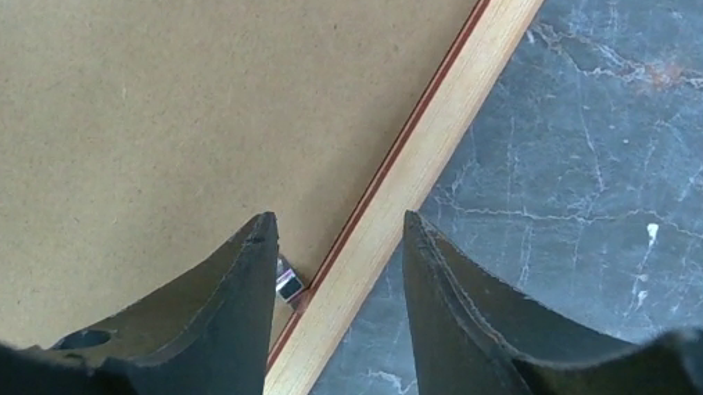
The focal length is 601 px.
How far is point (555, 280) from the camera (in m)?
0.21
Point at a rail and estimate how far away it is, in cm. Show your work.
Location: (494, 15)
Edges: (406, 121), (454, 150)
Apparent size = √((454 - 406)² + (150 - 121)²) = 56 px
Physical size ≈ 1.8 cm
Distance from the camera = focal length × physical size / apparent size = 601 × 1.8 / 56 = 19.3 cm
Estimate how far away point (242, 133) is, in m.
0.17
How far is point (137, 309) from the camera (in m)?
0.09
